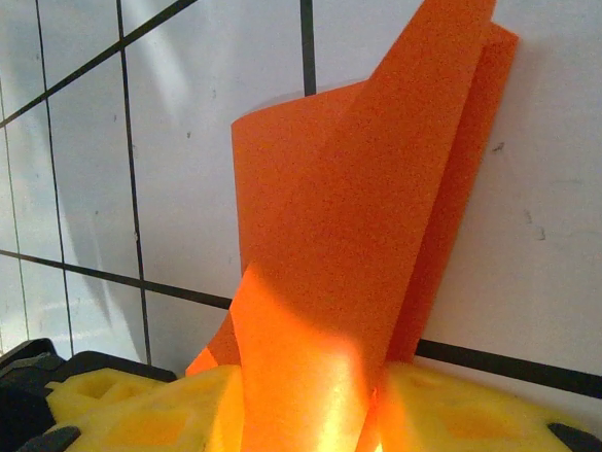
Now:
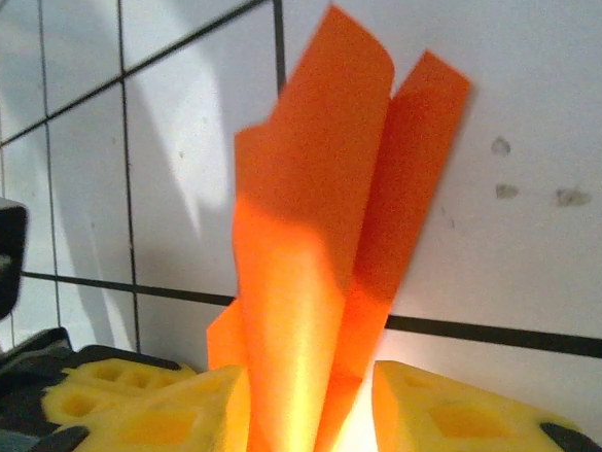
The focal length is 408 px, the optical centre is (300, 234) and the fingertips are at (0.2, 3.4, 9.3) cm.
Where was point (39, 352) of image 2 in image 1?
[28, 361]
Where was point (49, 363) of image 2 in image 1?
[34, 377]
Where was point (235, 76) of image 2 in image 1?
[251, 38]
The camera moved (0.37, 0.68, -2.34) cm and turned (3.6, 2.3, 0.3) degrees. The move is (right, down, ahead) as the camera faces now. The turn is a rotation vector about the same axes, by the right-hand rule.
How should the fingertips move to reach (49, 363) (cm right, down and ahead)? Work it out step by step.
In image 1: (34, 377)
Lens distortion: small
With the camera's turn undone = (34, 377) rotated by (-3.6, -2.3, -0.3) degrees = (4, 413)
Disparity in y = 413 − 363 = 50 px
Pixels from centre = 413 − 234 = 179 px
Depth = (focal length × move down − pixels from centre × move ahead) ÷ disparity = (408 × 0.68 − 179 × (-2.34)) ÷ 50 = (277.44 − (-418.86)) ÷ 50 = 696.3 ÷ 50 = 13.9 cm
Right of the camera = (x − centre x) × depth ÷ focal length = (49 − 300) × 13.9 ÷ 408 = -8.6 cm
Down from the camera = (y − centre y) × depth ÷ focal length = (363 − 234) × 13.9 ÷ 408 = 4.4 cm
From the fingertips = (right, down, depth) − fingertips = (-8.6, 4.4, 13.9) − (0.2, 3.4, 9.3) = (-8.8, 1.0, 4.6) cm
Is that point where the fingertips would close? no
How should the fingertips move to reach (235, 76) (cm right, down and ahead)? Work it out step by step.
In image 1: (251, 38)
Lens distortion: small
With the camera's turn undone = (251, 38) rotated by (-3.6, -2.3, -0.3) degrees = (235, 68)
Disparity in y = 68 − 76 = -8 px, too small to triangulate
Depth by eye ≈ 14.0 cm
Right of the camera = (x − centre x) × depth ÷ focal length = (235 − 300) × 14.0 ÷ 408 = -2.2 cm
Down from the camera = (y − centre y) × depth ÷ focal length = (76 − 234) × 14.0 ÷ 408 = -5.4 cm
From the fingertips = (right, down, depth) − fingertips = (-2.2, -5.4, 14.0) − (0.2, 3.4, 9.3) = (-2.4, -8.8, 4.7) cm
Is that point where the fingertips would close? no
